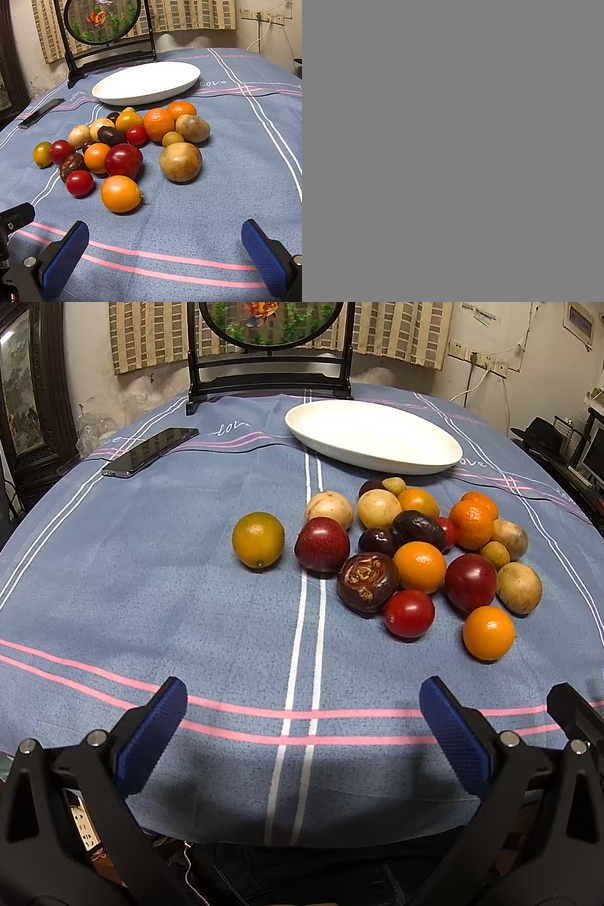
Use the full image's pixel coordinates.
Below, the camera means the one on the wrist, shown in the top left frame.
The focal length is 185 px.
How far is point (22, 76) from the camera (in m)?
1.201
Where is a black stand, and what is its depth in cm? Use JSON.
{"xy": [105, 32], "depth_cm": 52.5}
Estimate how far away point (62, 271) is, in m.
0.068
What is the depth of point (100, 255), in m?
0.132
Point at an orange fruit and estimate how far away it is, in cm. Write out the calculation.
Location: (121, 194)
Edges: (111, 176), (129, 211)
Size in pixels = √((129 - 111)² + (211 - 176)²) = 39 px
Real size ≈ 3.7 cm
Depth = focal length × real size / size in pixels = 185 × 3.7 / 39 = 17.6 cm
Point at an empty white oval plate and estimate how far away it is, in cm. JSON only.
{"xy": [147, 82], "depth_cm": 43.2}
